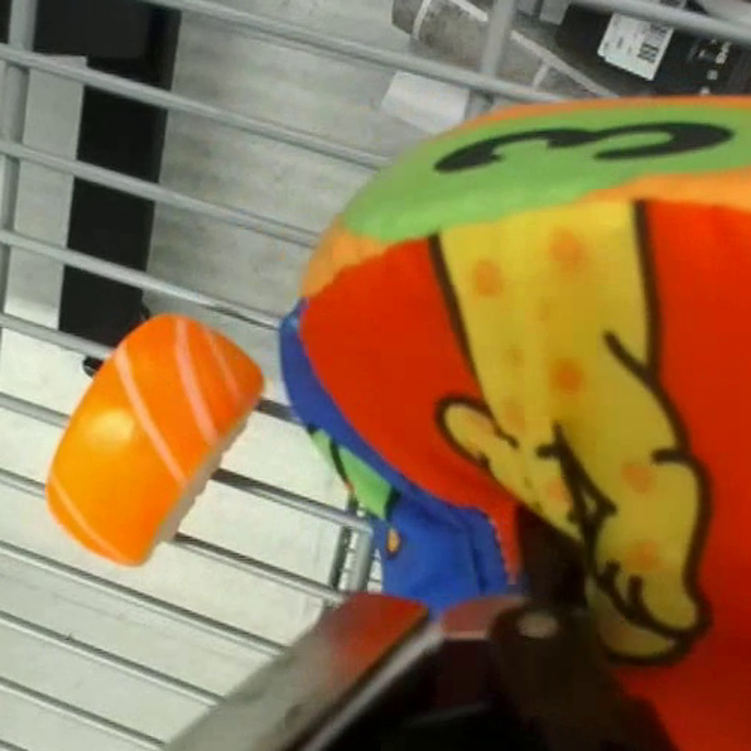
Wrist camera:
viewer distance to the orange sushi toy - 8.9 inches.
the orange sushi toy est. width - 1.2 inches.
longest side of the orange sushi toy - 2.1 inches.
